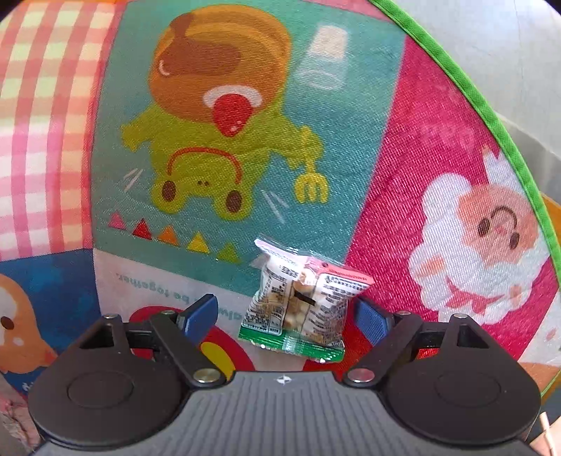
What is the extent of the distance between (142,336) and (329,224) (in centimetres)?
10.4

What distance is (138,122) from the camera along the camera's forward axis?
13.7cm

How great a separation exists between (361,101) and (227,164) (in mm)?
79

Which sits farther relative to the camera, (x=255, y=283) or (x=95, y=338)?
(x=255, y=283)

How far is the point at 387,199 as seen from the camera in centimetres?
12.8

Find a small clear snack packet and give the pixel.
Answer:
(302, 302)

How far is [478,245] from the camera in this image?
0.12 meters

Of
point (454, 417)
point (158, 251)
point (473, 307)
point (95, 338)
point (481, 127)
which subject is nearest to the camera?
point (454, 417)

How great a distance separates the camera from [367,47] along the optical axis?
0.11 metres

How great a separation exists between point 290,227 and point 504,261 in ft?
0.45

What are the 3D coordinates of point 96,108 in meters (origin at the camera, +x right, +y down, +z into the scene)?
(-0.134, -0.091, 0.132)

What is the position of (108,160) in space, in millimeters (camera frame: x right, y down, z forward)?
(-123, -54, 146)

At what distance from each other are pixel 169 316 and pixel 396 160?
0.13 metres

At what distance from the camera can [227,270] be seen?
158 mm

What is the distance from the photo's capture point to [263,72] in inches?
4.69

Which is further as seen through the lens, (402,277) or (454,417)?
(402,277)

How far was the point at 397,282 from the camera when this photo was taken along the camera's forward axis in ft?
0.46

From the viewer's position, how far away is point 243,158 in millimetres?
136
